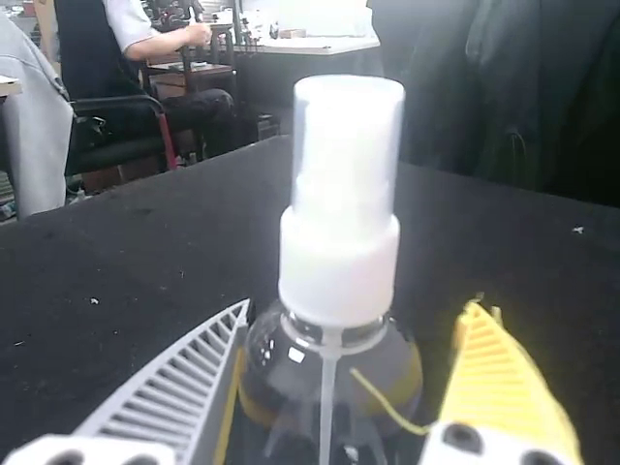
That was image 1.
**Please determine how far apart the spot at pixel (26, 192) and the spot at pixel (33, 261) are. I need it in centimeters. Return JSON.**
{"value_cm": 149.9}

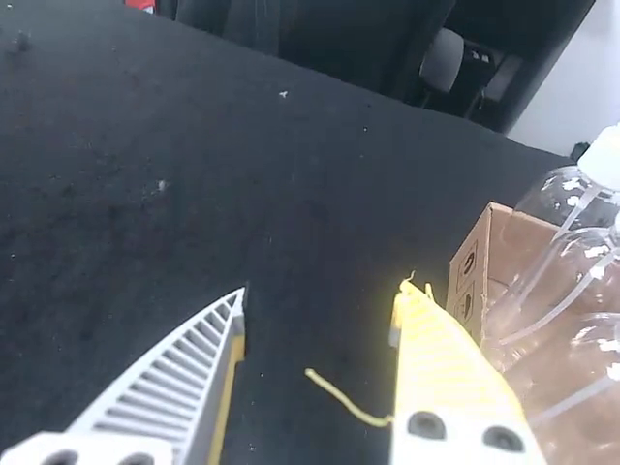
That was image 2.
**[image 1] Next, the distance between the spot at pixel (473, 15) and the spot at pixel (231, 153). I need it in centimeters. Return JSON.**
{"value_cm": 29.8}

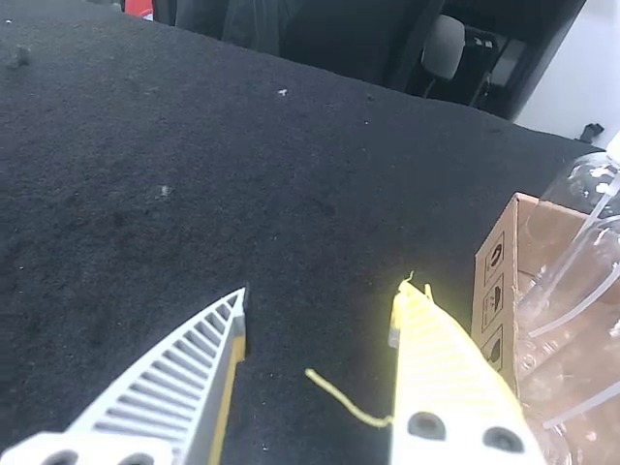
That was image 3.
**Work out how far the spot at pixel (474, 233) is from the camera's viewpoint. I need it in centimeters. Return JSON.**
{"value_cm": 30.6}

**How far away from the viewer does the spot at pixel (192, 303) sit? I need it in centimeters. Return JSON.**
{"value_cm": 23.8}

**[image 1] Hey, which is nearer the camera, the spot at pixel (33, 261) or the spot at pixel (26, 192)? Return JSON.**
{"value": "spot at pixel (33, 261)"}

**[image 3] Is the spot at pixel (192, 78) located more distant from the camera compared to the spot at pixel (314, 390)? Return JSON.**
{"value": true}

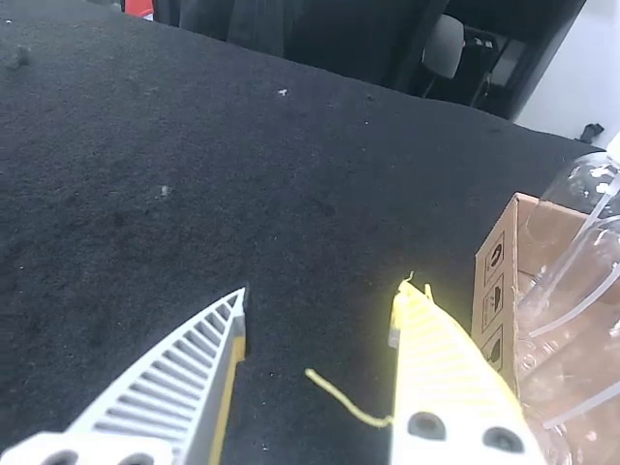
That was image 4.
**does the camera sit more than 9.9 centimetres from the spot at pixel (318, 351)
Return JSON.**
{"value": true}

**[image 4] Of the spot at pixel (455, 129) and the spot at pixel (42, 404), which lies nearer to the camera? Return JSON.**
{"value": "spot at pixel (42, 404)"}

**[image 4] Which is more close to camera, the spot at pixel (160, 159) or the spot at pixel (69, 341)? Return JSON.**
{"value": "spot at pixel (69, 341)"}

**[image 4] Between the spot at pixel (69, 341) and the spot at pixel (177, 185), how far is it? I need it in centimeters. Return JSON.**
{"value_cm": 12.5}

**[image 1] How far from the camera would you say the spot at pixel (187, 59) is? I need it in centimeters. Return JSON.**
{"value_cm": 245.6}

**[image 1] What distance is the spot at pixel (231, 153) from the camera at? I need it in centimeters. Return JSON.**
{"value_cm": 52.7}

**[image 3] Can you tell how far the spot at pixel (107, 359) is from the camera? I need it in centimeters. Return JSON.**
{"value_cm": 21.0}

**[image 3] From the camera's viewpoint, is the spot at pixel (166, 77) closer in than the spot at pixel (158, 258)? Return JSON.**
{"value": false}

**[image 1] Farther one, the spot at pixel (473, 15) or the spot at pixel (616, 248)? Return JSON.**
{"value": "spot at pixel (473, 15)"}

